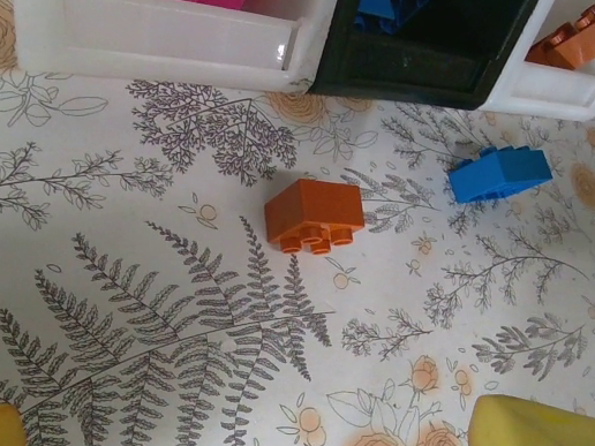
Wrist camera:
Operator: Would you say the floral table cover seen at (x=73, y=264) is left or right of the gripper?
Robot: Looks like left.
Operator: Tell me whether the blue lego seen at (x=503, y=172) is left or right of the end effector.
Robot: It's right for the blue lego seen at (x=503, y=172).
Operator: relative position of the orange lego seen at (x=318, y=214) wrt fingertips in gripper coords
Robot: Move 3.1cm right, 0.8cm up and 10.4cm forward.
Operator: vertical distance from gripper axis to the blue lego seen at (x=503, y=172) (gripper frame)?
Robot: Jog 0.8cm up.
